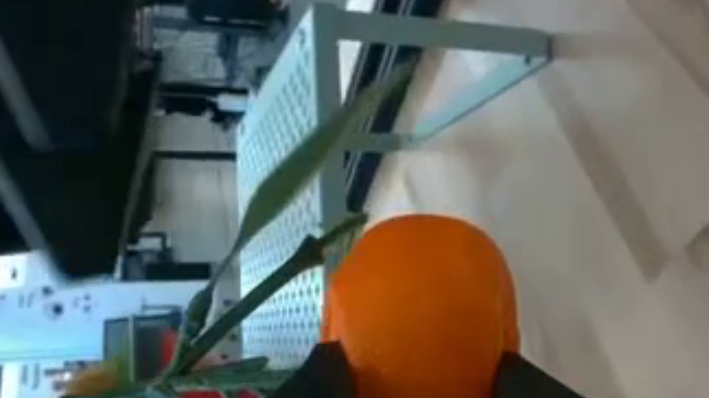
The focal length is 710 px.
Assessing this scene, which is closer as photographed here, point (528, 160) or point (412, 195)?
point (528, 160)

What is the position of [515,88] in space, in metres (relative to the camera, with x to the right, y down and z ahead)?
(0.094, -0.064, 0.422)

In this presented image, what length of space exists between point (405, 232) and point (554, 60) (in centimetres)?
30.7

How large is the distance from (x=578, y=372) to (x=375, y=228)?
28.4 centimetres

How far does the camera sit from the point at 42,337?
4652 millimetres

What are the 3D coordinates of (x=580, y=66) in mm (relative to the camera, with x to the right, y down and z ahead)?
(114, -66, 364)

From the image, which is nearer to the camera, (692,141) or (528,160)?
(692,141)

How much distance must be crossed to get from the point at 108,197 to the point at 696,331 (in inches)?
9.52

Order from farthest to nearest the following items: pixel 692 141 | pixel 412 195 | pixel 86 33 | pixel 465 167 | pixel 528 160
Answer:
pixel 412 195, pixel 465 167, pixel 528 160, pixel 692 141, pixel 86 33

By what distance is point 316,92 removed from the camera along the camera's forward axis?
1.101 feet

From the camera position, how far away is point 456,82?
19.32 inches

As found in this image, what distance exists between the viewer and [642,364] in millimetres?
315

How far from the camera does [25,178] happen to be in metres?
0.147

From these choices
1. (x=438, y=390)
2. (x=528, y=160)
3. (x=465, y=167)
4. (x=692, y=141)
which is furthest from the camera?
(x=465, y=167)

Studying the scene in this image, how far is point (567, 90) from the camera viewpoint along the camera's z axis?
37.3 centimetres

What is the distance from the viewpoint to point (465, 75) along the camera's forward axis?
0.480 meters

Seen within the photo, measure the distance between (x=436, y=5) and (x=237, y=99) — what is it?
4482 millimetres

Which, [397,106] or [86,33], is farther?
[397,106]

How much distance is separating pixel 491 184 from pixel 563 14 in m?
0.114

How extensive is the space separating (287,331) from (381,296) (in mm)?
284

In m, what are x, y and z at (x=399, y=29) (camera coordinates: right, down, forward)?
(0.022, -0.083, 0.355)

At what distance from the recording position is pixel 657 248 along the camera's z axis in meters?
0.309

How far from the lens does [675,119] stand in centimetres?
30.2
